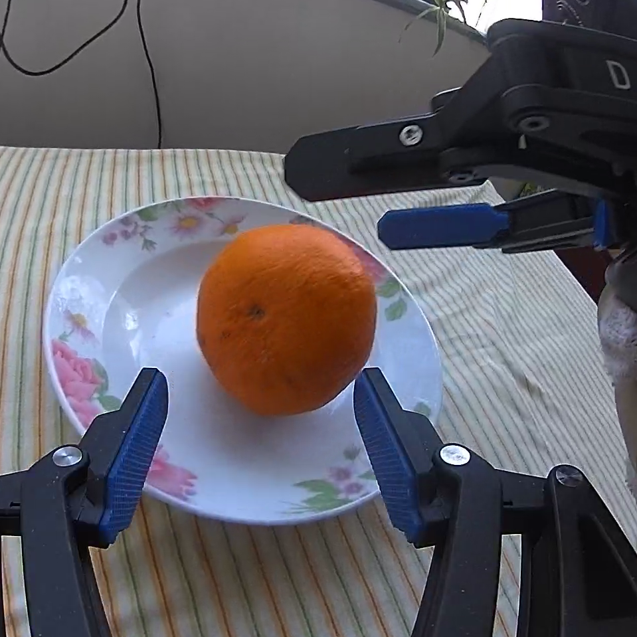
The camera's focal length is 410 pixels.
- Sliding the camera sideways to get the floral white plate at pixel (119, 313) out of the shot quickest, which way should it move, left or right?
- Right
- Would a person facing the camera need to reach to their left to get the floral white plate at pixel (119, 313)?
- No
